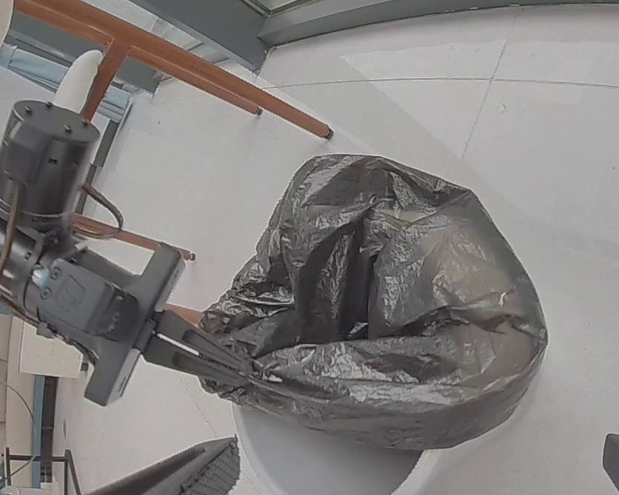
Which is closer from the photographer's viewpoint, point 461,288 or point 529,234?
point 461,288

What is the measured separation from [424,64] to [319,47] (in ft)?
1.18

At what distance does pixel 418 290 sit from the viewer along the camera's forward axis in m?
0.18

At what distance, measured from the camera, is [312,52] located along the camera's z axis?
0.86m

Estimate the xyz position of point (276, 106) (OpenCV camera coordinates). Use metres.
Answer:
(-0.061, -0.233, 0.635)

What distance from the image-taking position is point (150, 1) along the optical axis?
32.78 inches

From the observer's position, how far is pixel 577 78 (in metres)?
0.36

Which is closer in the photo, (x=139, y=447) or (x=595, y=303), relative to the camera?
(x=595, y=303)

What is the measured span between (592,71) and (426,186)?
34.5 cm

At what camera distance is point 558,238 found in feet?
1.15

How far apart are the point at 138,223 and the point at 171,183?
33.6cm

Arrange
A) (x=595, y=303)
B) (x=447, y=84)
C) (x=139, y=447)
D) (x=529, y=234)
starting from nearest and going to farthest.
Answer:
(x=595, y=303) → (x=529, y=234) → (x=447, y=84) → (x=139, y=447)

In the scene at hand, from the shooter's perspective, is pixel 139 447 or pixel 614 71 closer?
pixel 614 71

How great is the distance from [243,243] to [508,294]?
28.53 inches

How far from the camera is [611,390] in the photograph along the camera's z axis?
0.27m

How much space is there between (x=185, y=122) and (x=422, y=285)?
1.45m

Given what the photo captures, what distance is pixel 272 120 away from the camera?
0.90 meters

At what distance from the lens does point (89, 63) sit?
52.5 centimetres

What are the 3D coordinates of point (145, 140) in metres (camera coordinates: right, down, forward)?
(-0.835, -0.522, 1.915)

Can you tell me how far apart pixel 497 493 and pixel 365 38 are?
79.9cm

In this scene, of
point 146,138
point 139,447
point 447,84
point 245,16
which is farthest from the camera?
point 146,138

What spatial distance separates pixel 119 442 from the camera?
1364mm

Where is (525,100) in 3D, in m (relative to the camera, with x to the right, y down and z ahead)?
(0.264, -0.192, 0.418)
